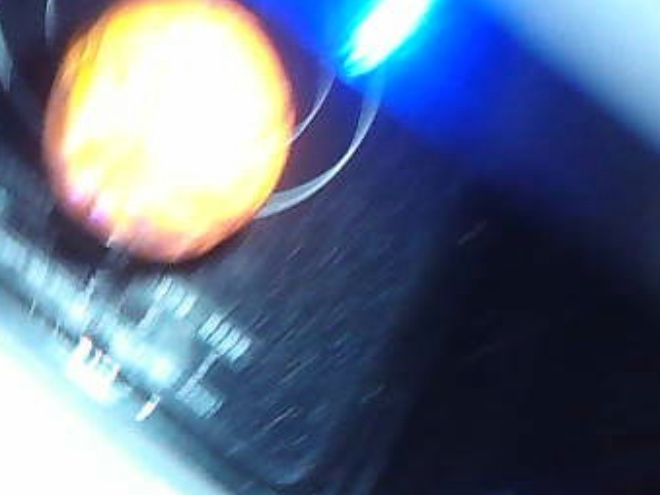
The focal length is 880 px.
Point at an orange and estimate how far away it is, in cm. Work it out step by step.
Position in the image: (168, 119)
Edge pixels: (83, 35), (258, 210)
Span in pixels = √((258 − 83)² + (210 − 35)²) = 247 px
True span ≈ 7.3 cm
Depth = focal length × true span ÷ span in pixels = 880 × 7.3 ÷ 247 = 26.0 cm
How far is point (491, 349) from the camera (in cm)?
27.7
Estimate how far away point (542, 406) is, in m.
0.23
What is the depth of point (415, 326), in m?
0.32
